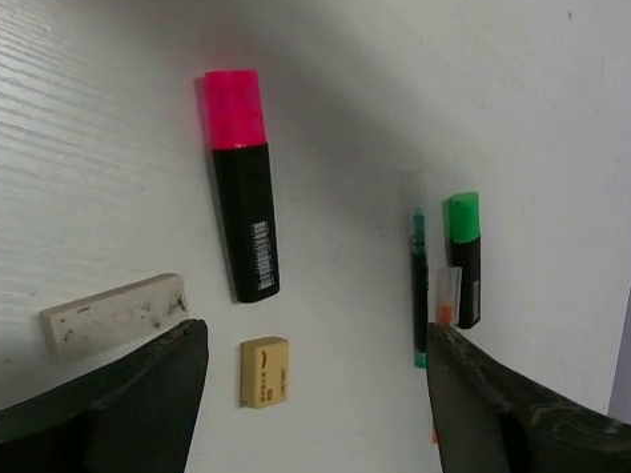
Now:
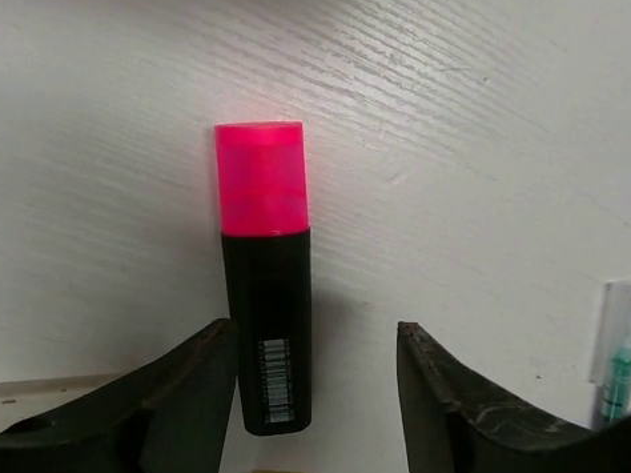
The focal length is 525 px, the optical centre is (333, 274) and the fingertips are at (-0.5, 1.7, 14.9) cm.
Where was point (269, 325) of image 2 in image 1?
[254, 213]
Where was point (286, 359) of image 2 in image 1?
[267, 236]
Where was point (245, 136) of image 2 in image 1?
[222, 79]
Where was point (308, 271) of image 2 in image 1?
[268, 171]
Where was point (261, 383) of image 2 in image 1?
[253, 258]
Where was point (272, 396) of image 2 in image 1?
[261, 267]
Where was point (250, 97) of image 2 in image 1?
[213, 55]
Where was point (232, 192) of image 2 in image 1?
[216, 118]
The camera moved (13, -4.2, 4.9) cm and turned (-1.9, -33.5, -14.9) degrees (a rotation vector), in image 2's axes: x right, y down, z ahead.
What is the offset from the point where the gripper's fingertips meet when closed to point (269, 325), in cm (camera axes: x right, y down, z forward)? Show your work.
Same point in image 1: (254, 213)
Lens distortion: small
With the camera's turn undone = (254, 213) rotated by (1.9, 33.5, 14.9) degrees = (598, 211)
Disparity in x = 598 − 269 = 329 px
Pixels from centre = 598 − 333 = 265 px
Depth = (focal length × move right − pixels from centre × move ahead) / disparity = (525 × 13 − 265 × 4.9) / 329 = (6825 − 1298.5) / 329 = 5526.5 / 329 = 16.8 cm
Right of the camera = (x − centre x) × depth / focal length = (269 − 333) × 16.8 / 525 = -2.0 cm
Down from the camera = (y − centre y) × depth / focal length = (325 − 274) × 16.8 / 525 = 1.6 cm
From the fingertips = (right, down, depth) − fingertips = (-2.0, 1.6, 16.8) − (-0.5, 1.7, 14.9) = (-1.5, -0.1, 1.9) cm
If I closed now, would that point be between the fingertips? maybe
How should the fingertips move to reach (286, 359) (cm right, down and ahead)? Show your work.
Same point in image 1: (267, 236)
Lens distortion: small
With the camera's turn undone = (267, 236) rotated by (1.9, 33.5, 14.9) degrees = (606, 239)
Disparity in x = 606 − 286 = 320 px
Pixels from centre = 606 − 333 = 273 px
Depth = (focal length × move right − pixels from centre × move ahead) / disparity = (525 × 13 − 273 × 4.9) / 320 = (6825 − 1337.7) / 320 = 5487.3 / 320 = 17.1 cm
Right of the camera = (x − centre x) × depth / focal length = (286 − 333) × 17.1 / 525 = -1.5 cm
Down from the camera = (y − centre y) × depth / focal length = (359 − 274) × 17.1 / 525 = 2.8 cm
From the fingertips = (right, down, depth) − fingertips = (-1.5, 2.8, 17.1) − (-0.5, 1.7, 14.9) = (-1.0, 1.1, 2.2) cm
If I closed now, would that point be between the fingertips? no
